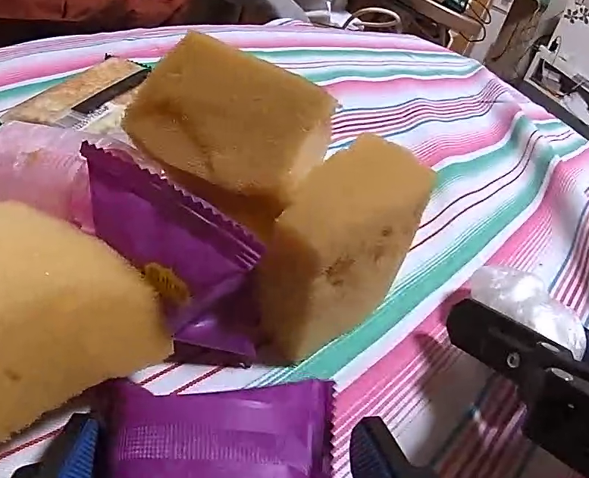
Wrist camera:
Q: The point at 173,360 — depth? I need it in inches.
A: Roughly 5.4 inches
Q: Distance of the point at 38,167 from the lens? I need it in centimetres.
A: Roughly 12.7 centimetres
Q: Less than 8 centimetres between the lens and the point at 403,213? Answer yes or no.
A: No
